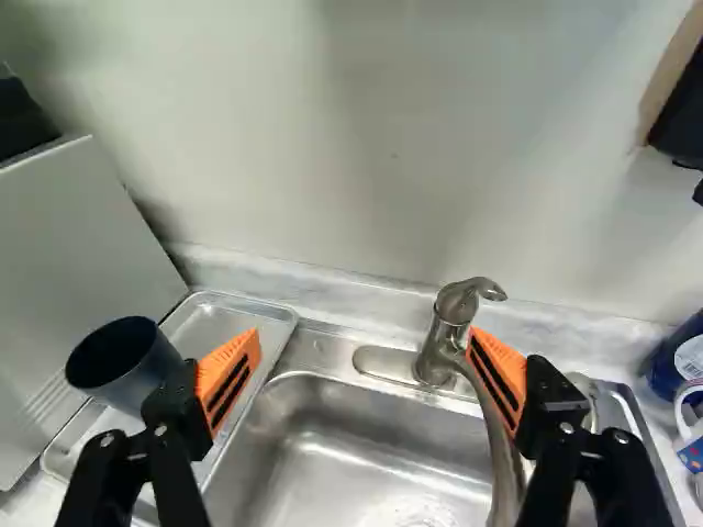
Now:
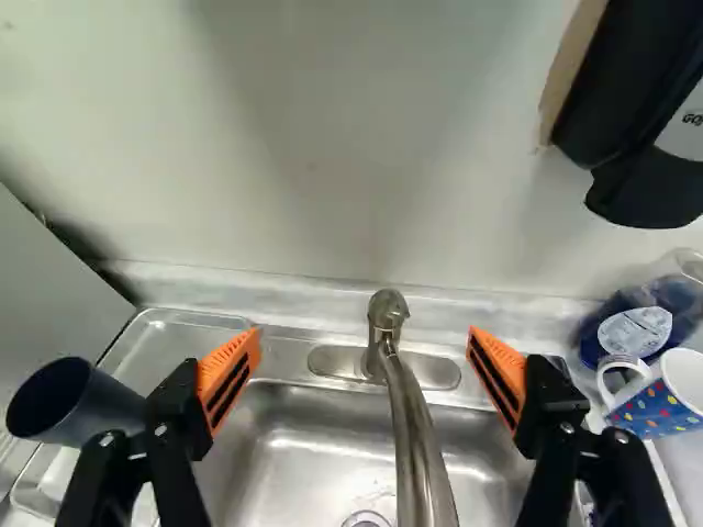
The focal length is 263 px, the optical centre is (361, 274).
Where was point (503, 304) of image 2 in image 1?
[568, 320]
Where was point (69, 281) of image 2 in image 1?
[139, 251]
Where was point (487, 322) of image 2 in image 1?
[547, 338]
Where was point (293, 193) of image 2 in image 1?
[369, 183]
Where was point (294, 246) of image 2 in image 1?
[356, 239]
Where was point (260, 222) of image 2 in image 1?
[328, 211]
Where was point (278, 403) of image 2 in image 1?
[316, 400]
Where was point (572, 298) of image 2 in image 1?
[646, 320]
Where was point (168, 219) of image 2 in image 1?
[239, 202]
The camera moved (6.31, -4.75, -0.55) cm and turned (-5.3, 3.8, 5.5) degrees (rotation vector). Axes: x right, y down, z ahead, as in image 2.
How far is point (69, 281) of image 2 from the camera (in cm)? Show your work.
Same point in image 1: (139, 251)
Lens distortion: too large to triangulate
Depth ≈ 38.6 cm
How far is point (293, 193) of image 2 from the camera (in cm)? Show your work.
Same point in image 1: (369, 183)
Lens distortion: small
Corrected for the turn = (369, 183) rotated by (5.3, -3.8, -5.5) degrees = (341, 155)
Disparity in x = 341 - 293 = 48 px
Pixels from centre = 341 - 361 = -20 px
Depth = (focal length · move right - pixels from centre · move ahead) / disparity = (263 · 6.31 - (-20) · (-0.55)) / 48 = (1659.53 - 11) / 48 = 1648.53 / 48 = 34.3 cm
